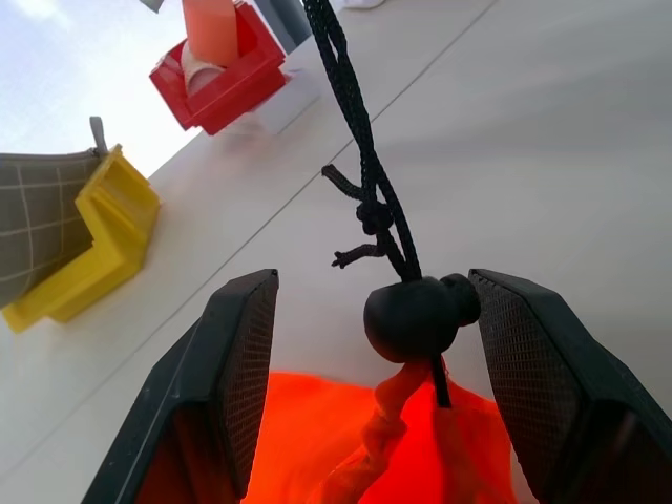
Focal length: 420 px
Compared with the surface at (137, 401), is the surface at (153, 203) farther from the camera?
Yes
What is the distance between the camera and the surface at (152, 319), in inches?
Approximately 11.5 inches
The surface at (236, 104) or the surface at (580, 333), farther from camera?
The surface at (236, 104)
